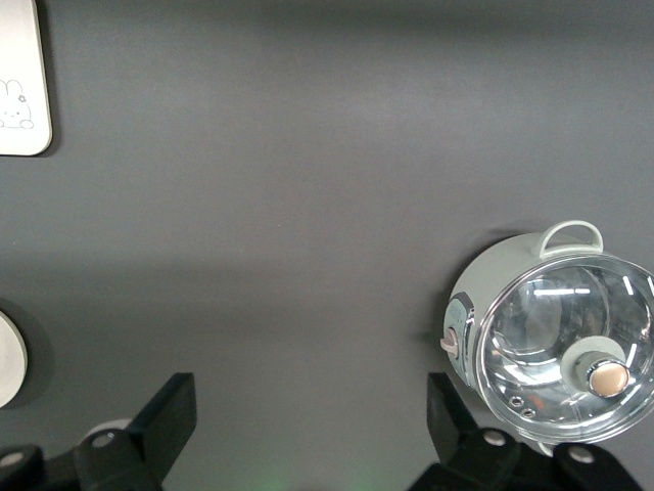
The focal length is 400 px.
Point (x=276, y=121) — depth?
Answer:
Roughly 0.538 m
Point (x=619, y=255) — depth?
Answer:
Roughly 0.575 m
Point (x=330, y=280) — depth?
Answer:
Roughly 0.588 m
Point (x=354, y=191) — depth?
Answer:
Roughly 0.558 m
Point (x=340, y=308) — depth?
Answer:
Roughly 0.597 m
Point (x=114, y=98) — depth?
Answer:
Roughly 0.533 m
